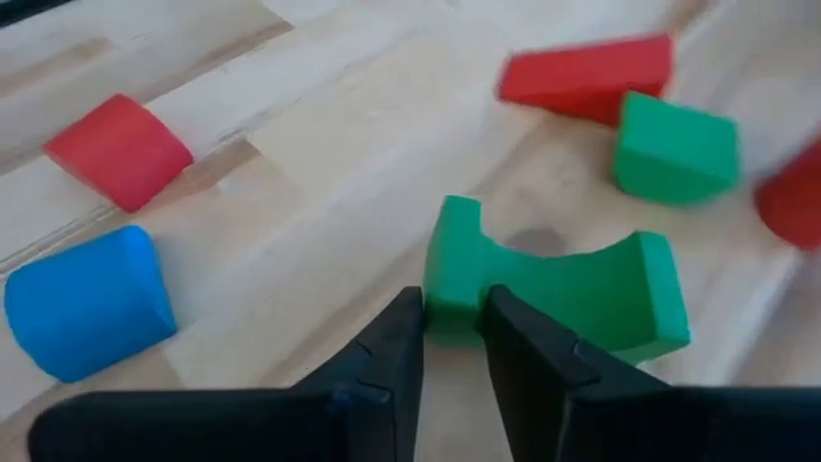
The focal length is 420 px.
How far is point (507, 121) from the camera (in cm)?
17.2
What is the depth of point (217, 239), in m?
0.14
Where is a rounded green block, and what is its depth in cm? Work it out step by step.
Location: (676, 164)
Edges: (617, 142), (739, 163)
Apparent size = sqrt((739 - 617)^2 + (163 - 142)^2) = 124 px
True size ≈ 3.9 cm
Distance = focal length * true size / apparent size = 420 * 3.9 / 124 = 13.2 cm
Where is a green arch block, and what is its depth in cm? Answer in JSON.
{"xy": [608, 290], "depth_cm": 10.9}
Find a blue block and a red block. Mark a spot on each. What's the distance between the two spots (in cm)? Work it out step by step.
Blue block: at (90, 315), depth ≈ 11.3 cm
Red block: at (118, 149), depth ≈ 14.1 cm
Gap in the image plane ≈ 5.2 cm
Depth gap = 14.1 - 11.3 = 2.8 cm
Distance = sqrt(gap in the image plane^2 + depth gap^2) = sqrt(5.2^2 + 2.8^2) = 5.9 cm
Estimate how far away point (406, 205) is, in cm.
14.9
